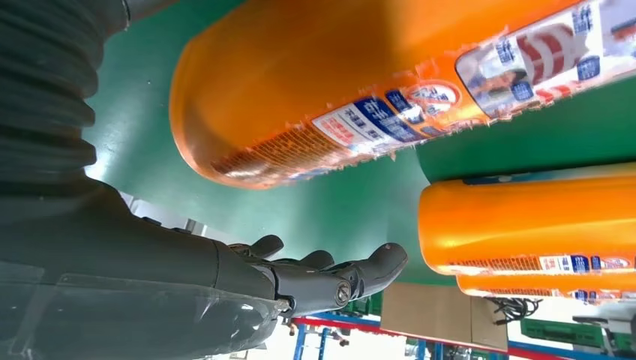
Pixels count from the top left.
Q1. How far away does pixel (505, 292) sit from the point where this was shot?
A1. 31.8 centimetres

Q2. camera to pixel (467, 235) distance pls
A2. 23.8 centimetres

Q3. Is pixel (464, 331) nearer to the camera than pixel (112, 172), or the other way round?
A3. pixel (112, 172)

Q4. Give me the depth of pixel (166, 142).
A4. 30.8 centimetres

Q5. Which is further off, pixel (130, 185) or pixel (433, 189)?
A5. pixel (130, 185)

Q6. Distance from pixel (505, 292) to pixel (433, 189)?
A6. 14.8 centimetres

